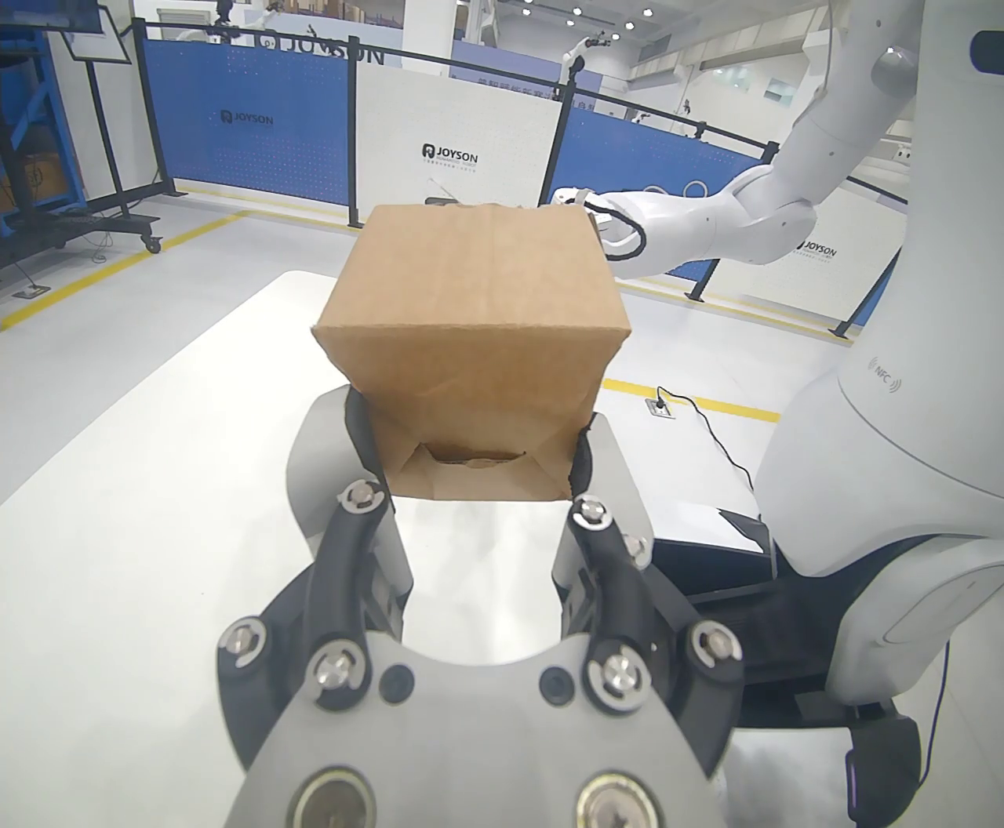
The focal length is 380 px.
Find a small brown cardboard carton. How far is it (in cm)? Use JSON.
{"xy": [479, 326], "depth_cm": 8.6}
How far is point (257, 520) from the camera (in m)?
0.332
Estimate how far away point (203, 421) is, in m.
0.401
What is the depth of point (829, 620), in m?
0.518
